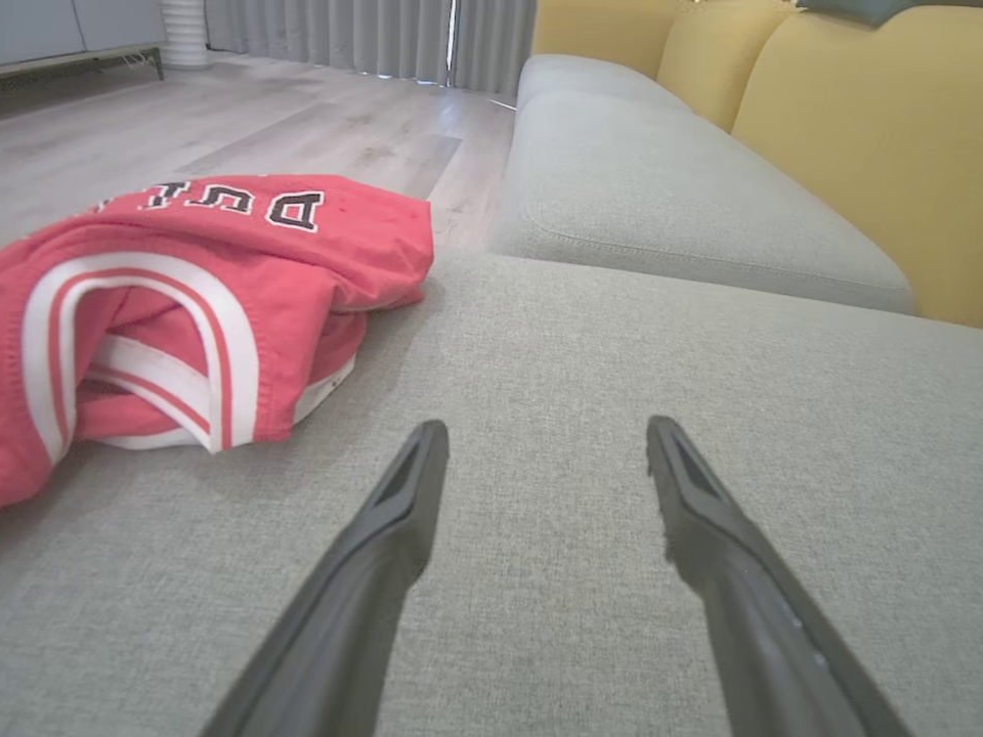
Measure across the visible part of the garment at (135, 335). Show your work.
Actual size ≈ 10.2 cm
Edges: (87, 212), (179, 444)
Size in pixels = √((179 - 87)² + (444 - 212)²) = 250 px
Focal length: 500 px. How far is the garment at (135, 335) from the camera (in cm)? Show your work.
Depth = focal length × actual size / size in pixels = 500 × 10.2 / 250 = 20.4 cm
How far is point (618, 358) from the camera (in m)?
0.30
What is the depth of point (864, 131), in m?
0.86
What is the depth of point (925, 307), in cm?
68.4
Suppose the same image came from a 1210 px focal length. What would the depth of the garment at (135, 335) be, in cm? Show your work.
Depth = focal length × actual size / size in pixels = 1210 × 10.2 / 250 = 49.4 cm
